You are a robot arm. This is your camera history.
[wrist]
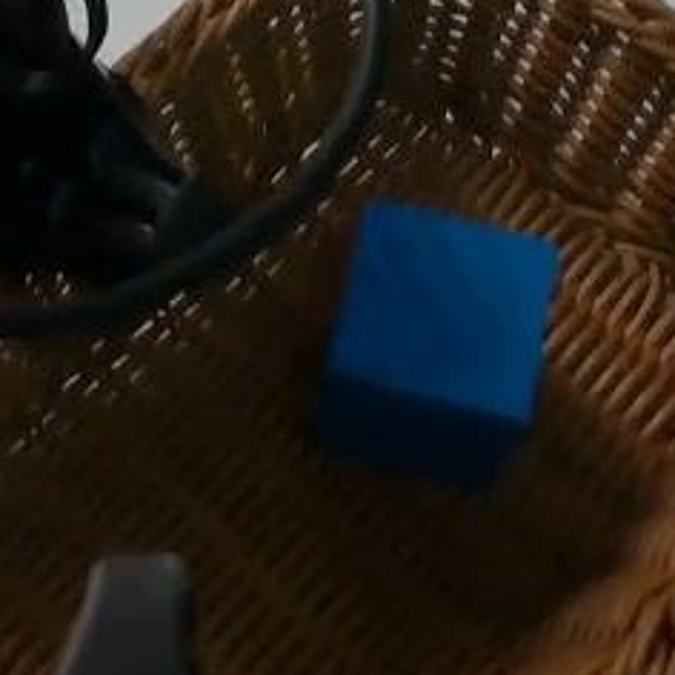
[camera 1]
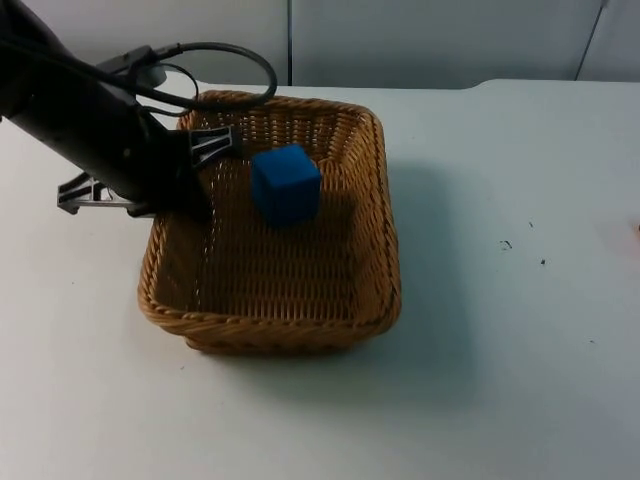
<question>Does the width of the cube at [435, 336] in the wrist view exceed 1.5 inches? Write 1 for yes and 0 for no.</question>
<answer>1</answer>
